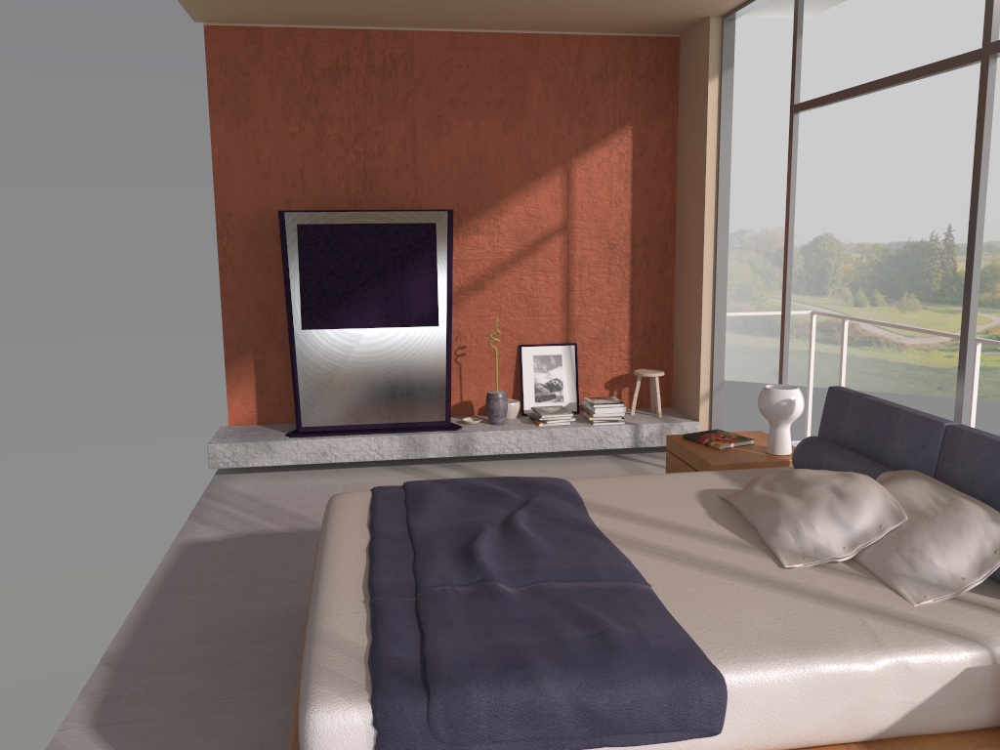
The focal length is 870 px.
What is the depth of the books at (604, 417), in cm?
655.8
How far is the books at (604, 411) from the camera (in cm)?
657.3
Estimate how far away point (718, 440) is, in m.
4.635
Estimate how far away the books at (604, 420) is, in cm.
658.4
